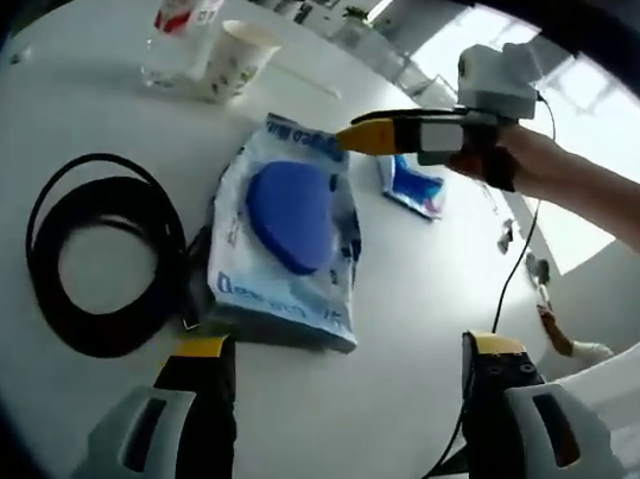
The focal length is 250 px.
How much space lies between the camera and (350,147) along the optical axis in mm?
169

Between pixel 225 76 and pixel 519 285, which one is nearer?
pixel 225 76

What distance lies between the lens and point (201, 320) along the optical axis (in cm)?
11.3

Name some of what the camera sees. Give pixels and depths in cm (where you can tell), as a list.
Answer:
- small blue sachet (418,185): 36.3 cm
- black cable (97,253)
- white paper cup (234,57): 17.7 cm
- clear plastic bottle (181,27)
- white round desk (44,81)
- flat clear plastic packet (282,235)

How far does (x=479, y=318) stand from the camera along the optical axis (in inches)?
12.55

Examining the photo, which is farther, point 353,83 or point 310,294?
point 353,83

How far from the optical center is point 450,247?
0.370m

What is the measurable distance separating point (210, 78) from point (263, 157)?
0.105m

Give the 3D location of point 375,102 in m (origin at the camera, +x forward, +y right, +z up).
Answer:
(0.562, 0.136, 0.348)

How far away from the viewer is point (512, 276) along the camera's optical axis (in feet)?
1.871

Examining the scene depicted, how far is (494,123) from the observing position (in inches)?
6.14

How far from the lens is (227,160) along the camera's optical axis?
0.648 ft

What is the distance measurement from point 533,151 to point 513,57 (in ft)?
0.283

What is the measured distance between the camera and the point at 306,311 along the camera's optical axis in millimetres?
156

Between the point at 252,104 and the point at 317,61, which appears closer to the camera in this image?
the point at 252,104

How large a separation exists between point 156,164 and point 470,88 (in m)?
0.259

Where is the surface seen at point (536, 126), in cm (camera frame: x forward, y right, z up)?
(157.3, 206.6, 109.3)

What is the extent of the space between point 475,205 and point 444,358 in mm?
583
